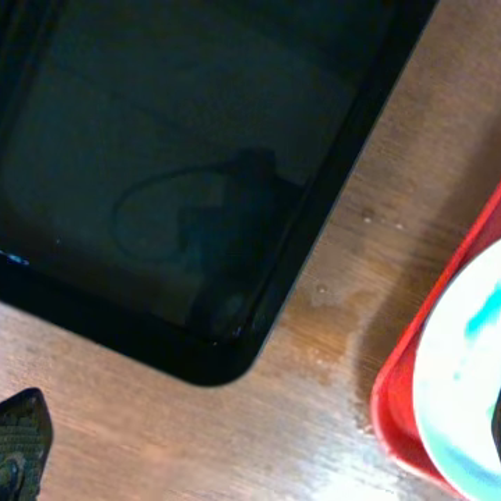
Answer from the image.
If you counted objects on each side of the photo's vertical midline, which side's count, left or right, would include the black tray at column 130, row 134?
Left

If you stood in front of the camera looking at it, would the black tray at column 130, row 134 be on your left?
No

